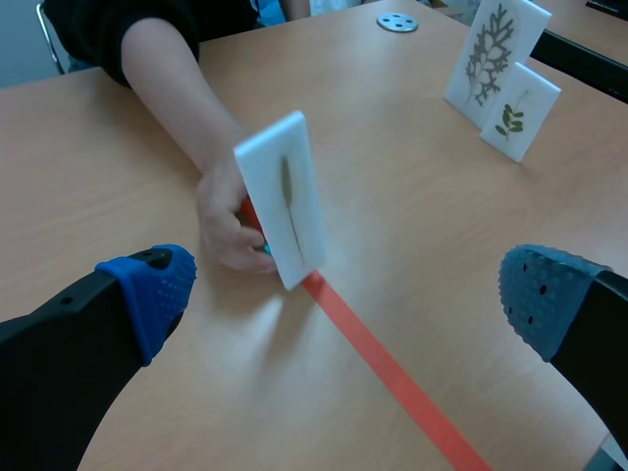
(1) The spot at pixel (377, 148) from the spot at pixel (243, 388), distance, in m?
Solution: 0.309 m
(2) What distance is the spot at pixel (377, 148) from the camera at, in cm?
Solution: 46.1 cm
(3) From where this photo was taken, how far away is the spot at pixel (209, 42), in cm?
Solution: 58.7 cm
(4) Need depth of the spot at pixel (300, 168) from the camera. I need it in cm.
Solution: 25.8 cm
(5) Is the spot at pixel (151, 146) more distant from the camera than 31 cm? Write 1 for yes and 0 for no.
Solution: 1
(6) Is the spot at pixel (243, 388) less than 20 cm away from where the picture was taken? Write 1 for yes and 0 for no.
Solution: 0
